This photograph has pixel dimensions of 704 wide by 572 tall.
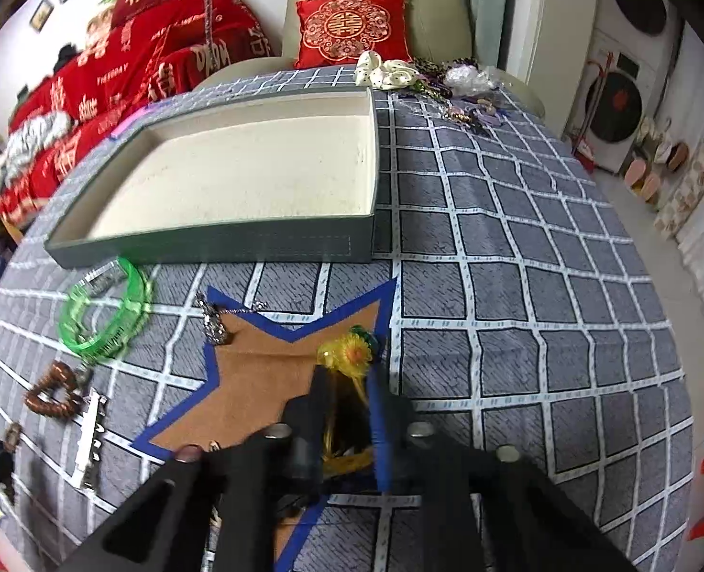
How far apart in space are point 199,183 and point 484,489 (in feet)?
0.883

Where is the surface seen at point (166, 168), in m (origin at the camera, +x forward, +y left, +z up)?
(0.242, 0.190, 0.125)

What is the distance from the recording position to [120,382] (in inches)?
4.86

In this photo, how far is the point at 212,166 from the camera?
230 mm

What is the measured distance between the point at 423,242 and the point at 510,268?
56 mm

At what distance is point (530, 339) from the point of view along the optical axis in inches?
5.24

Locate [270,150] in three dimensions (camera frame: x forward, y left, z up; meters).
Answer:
(0.237, 0.072, 0.122)

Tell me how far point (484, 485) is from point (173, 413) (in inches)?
5.43

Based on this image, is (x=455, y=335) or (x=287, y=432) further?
(x=455, y=335)

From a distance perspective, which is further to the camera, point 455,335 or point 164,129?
point 164,129

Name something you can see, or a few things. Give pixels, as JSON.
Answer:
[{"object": "yellow flower hair tie", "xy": [347, 352]}]

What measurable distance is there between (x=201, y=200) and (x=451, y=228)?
0.185 meters

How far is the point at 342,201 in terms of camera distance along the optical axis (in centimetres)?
19.3

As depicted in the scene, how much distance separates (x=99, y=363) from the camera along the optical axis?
130 millimetres

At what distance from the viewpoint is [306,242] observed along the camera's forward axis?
151mm

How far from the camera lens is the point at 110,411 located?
11.4cm

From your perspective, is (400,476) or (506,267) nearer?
(400,476)

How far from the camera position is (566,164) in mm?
243
